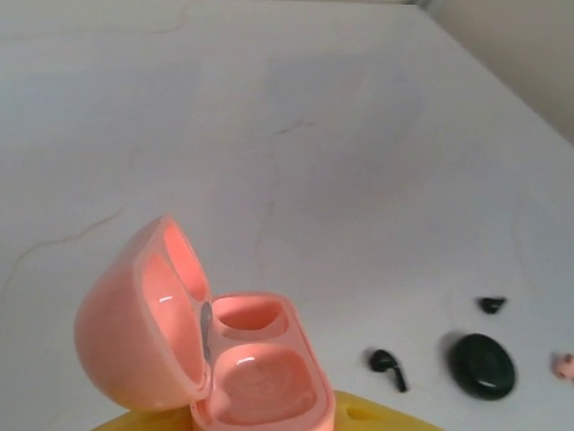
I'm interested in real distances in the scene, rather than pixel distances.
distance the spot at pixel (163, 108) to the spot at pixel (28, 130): 11 centimeters
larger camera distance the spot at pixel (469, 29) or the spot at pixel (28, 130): the spot at pixel (469, 29)
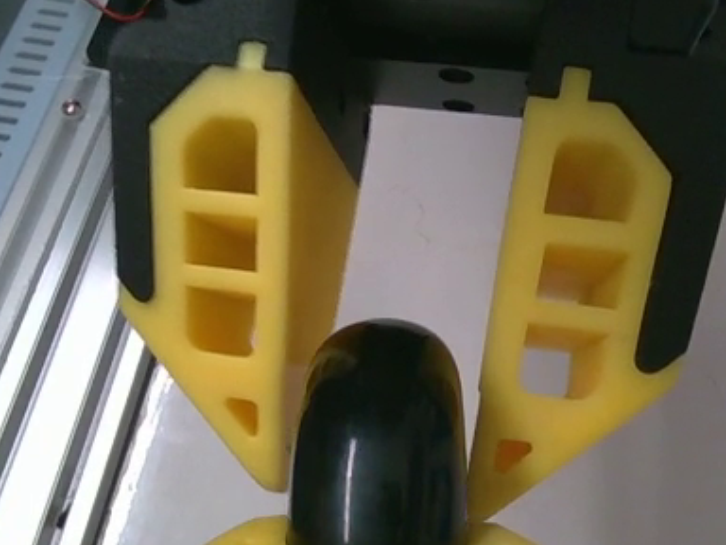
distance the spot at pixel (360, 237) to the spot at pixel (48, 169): 16 centimeters
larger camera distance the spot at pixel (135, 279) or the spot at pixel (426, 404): the spot at pixel (135, 279)
